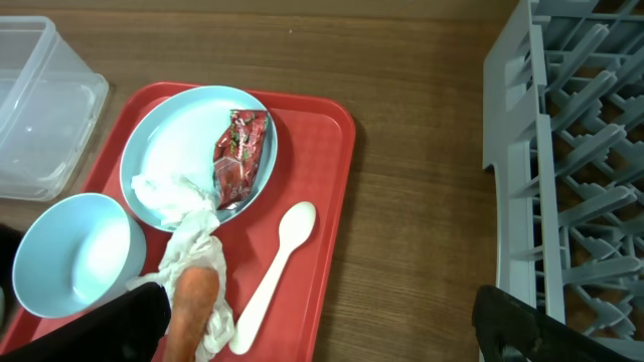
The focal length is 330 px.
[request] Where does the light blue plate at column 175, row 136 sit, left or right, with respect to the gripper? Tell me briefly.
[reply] Going by the photo, left.
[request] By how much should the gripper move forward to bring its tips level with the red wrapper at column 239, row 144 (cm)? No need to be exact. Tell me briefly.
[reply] 28 centimeters forward.
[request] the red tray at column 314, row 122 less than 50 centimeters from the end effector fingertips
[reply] yep
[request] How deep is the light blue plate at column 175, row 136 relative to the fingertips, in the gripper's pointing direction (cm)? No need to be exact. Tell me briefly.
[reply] I'd say 31 centimeters.
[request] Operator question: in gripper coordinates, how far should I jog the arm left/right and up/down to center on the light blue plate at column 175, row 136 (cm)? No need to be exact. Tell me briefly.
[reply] Move 18 centimeters left and 5 centimeters down.
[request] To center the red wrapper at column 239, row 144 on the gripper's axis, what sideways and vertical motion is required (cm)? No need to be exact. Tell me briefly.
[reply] Shift 9 centimeters left and 4 centimeters down.
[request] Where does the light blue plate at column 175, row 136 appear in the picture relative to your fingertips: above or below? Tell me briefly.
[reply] In the picture, the light blue plate at column 175, row 136 is above the fingertips.
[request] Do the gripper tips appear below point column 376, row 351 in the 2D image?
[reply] Nope.
